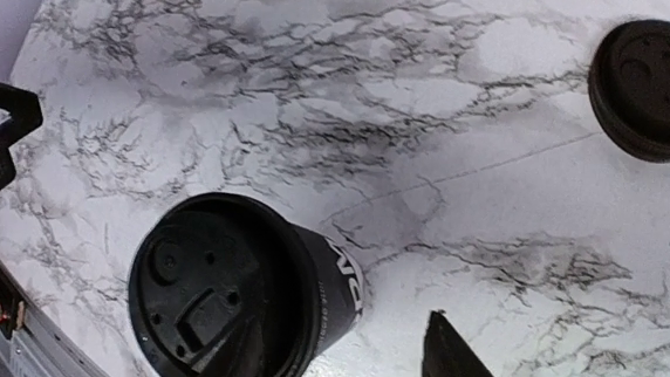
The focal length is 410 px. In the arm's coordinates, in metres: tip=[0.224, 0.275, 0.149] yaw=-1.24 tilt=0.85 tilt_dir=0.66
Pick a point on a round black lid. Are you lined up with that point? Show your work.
Round black lid: at (655, 74)
Where the gripper would land if lowered straight down: (424, 296)
Offset right in the image ≈ 0.149 m
Offset up in the image ≈ 0.105 m
Image right, in the arm's axes = (cos(yaw), sin(yaw)) = (cos(-1.24), sin(-1.24)) = (0.325, -0.946)
Image up, in the arm's axes = (-sin(yaw), cos(yaw)) = (0.946, 0.325)
Move = offset right × image right + offset up × image up = 0.149 × (0.325, -0.946) + 0.105 × (0.946, 0.325) = (0.148, -0.107) m
Target = tip + move = (0.224, 0.275) + (0.148, -0.107) = (0.372, 0.168) m
Length of the move = √(0.148² + (-0.107)²) = 0.183 m
Lined up (within 0.02 m)? 0.183 ≥ 0.02, so no
